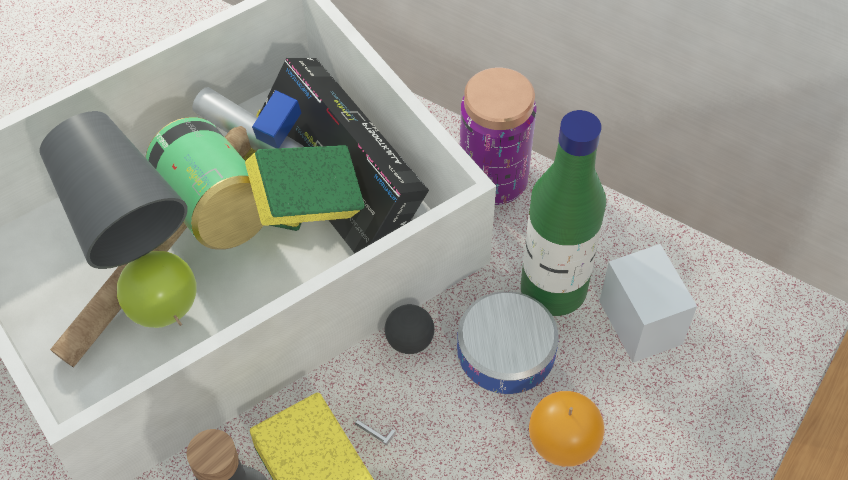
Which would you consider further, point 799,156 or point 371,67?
point 799,156

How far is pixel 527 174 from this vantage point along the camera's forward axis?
1114 mm

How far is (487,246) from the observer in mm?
1066

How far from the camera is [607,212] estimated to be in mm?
1123

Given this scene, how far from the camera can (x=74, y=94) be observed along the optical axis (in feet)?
3.441

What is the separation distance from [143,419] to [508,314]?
1.025 ft

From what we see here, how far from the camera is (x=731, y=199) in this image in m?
1.515

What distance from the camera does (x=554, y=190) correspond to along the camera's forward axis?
0.933 meters

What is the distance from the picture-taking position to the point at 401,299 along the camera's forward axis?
1.039 m

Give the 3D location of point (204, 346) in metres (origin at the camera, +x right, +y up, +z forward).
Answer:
(-0.166, -0.081, 0.913)

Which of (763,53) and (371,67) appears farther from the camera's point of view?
(763,53)

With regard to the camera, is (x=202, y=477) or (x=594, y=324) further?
(x=594, y=324)

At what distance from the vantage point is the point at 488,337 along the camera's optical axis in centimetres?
101.3

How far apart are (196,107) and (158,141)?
0.065 meters

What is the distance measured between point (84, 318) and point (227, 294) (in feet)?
0.409

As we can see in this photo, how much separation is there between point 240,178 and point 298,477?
25.1cm

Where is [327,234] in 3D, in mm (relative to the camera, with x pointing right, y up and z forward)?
(-89, 5, 1108)
